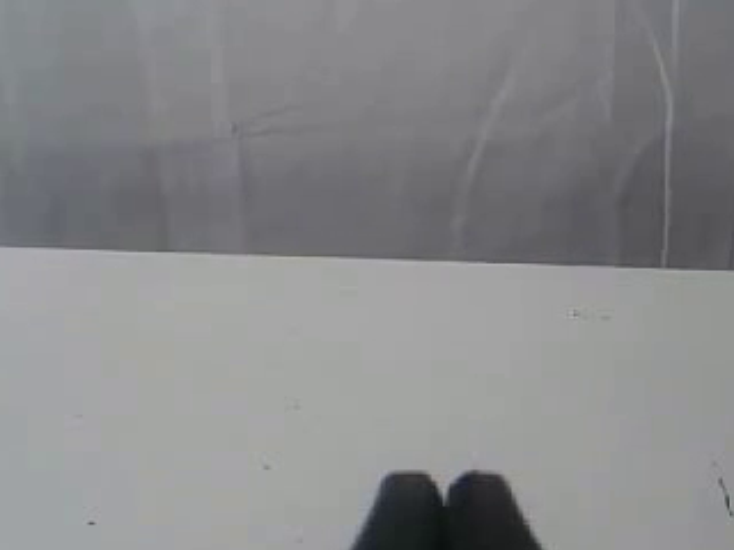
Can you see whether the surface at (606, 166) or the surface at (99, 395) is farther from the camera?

surface at (606, 166)

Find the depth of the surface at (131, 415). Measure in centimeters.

56.6

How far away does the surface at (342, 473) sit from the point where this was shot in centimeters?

51.2

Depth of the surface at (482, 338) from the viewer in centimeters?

64.6

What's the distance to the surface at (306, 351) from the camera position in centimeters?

63.0

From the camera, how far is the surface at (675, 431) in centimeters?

54.1

